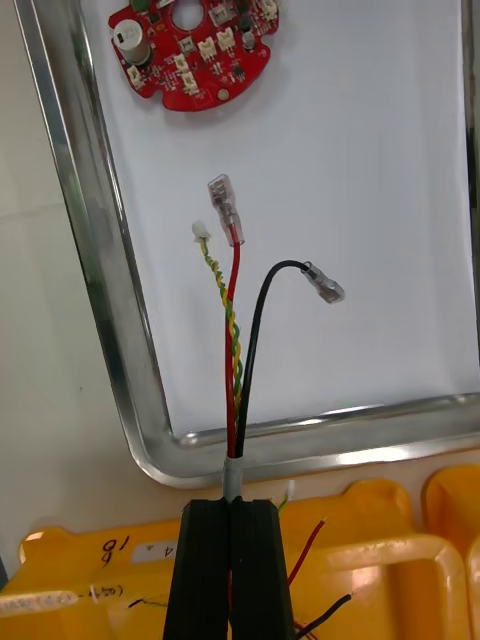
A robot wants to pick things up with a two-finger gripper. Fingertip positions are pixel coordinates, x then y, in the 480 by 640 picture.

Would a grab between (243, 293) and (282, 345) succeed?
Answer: Yes

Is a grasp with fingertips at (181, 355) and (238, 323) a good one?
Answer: No

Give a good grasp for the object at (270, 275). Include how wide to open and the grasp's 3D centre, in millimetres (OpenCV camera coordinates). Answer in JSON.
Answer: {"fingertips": [[229, 295], [294, 331]], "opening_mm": 41, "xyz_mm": [17, -3, 216]}

